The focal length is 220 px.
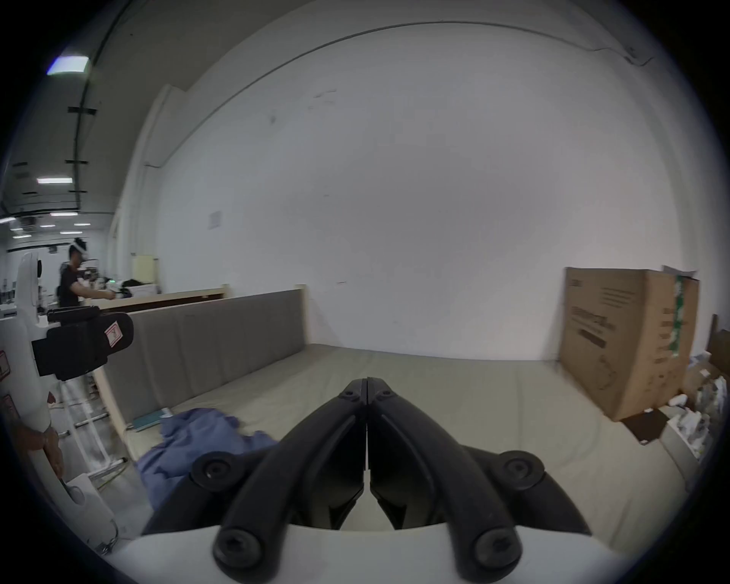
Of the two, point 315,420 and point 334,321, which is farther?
point 334,321

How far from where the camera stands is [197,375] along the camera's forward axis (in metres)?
0.628

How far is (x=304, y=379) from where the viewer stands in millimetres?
852

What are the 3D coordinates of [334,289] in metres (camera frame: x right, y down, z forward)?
(-0.182, -0.017, 1.279)

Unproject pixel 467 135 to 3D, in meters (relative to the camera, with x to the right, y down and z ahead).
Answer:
(0.572, -0.871, 0.904)

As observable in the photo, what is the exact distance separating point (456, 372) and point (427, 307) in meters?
0.370

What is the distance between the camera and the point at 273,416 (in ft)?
1.911

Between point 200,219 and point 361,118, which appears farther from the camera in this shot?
point 200,219

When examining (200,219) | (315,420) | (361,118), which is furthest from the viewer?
(200,219)

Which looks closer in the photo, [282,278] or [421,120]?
[421,120]

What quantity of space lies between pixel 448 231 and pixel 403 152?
52.6cm

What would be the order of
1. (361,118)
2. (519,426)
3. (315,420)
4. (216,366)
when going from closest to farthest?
(315,420) < (519,426) < (216,366) < (361,118)

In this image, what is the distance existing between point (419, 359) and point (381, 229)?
2.363ft

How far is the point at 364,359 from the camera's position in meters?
1.076

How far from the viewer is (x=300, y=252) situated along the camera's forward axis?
1343 mm

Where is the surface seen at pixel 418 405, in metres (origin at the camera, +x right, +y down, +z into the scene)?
(0.183, 0.382, 0.655)

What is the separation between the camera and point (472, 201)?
3.136 feet

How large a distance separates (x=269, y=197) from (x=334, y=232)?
0.640 metres

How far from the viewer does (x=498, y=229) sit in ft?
3.032

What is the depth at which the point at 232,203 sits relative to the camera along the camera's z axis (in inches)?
61.52

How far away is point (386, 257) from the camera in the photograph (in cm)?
114.8

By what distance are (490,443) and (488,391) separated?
301mm

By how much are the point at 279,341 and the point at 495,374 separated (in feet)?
3.555
